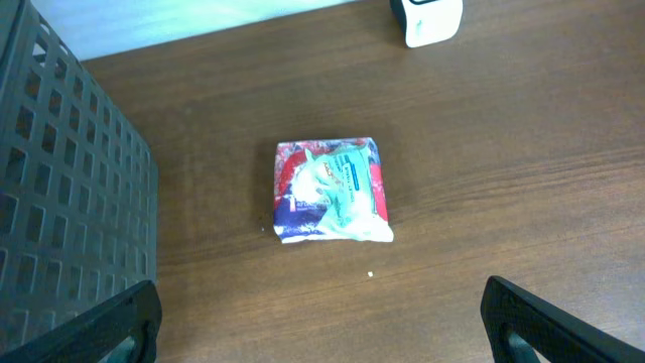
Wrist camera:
The camera's distance to the food packet comes out to thirty-eight centimetres.
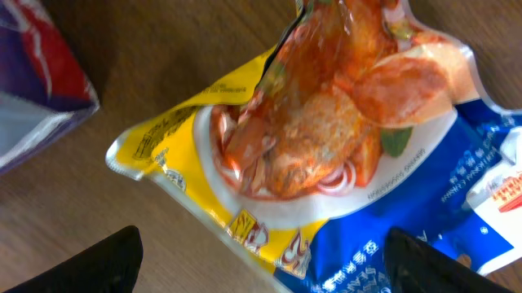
The camera's distance to the food packet at (x=352, y=147) comes out to twelve centimetres.
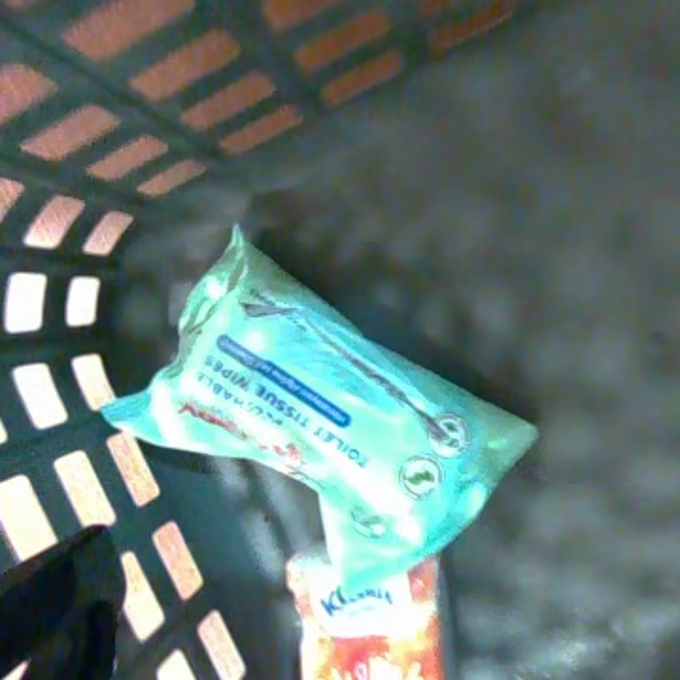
The camera's distance to the crinkled plastic packet at (x=282, y=393) comes out to nineteen centimetres.
